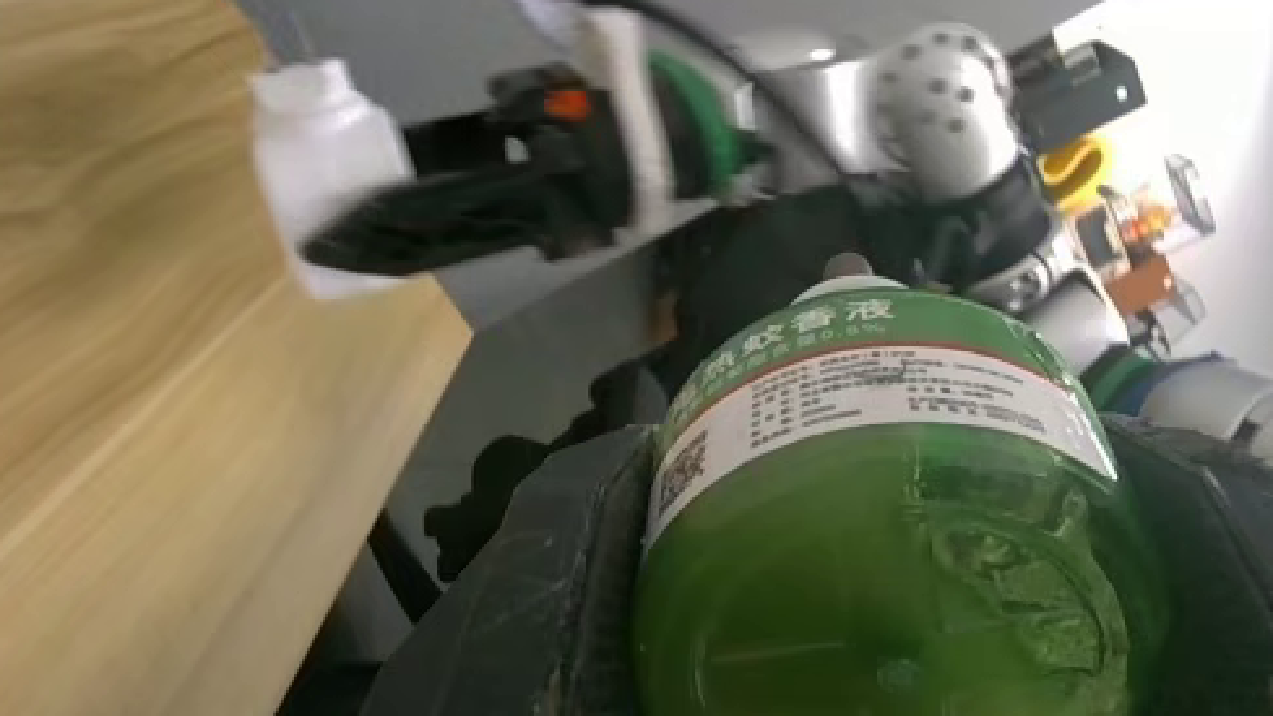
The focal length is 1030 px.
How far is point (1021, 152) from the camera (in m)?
0.385
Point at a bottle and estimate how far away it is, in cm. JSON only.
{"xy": [870, 566], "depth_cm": 7.1}
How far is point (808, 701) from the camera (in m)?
0.077
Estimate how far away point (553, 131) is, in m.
0.312
